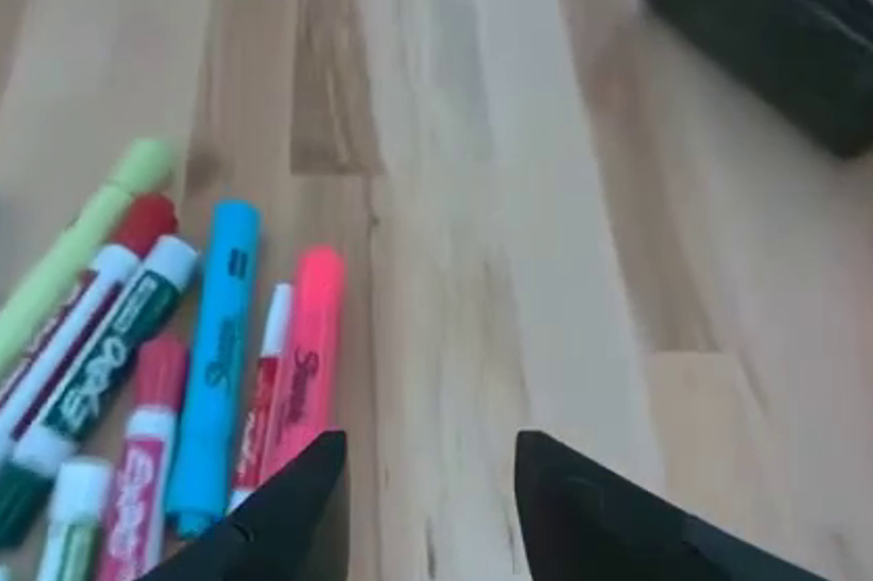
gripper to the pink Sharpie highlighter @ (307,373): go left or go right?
I'm going with left.
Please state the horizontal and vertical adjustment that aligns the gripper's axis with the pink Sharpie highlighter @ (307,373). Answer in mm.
Move the gripper 31 mm left and 36 mm down.
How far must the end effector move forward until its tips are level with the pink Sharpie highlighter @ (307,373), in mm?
112 mm in the pointing direction.
